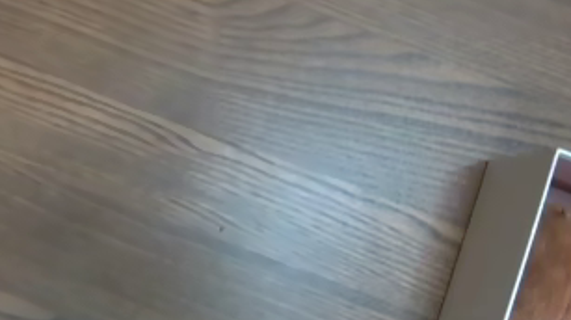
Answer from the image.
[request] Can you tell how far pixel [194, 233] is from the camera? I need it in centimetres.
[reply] Roughly 44.7cm
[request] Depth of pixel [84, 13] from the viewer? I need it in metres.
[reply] Roughly 0.447m
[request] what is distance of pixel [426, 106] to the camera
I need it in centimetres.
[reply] Roughly 48.4cm
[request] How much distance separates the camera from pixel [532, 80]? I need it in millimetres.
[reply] Roughly 500mm
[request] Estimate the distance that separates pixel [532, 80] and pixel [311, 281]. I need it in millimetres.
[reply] Roughly 238mm
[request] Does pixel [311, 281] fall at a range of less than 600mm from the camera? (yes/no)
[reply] Yes
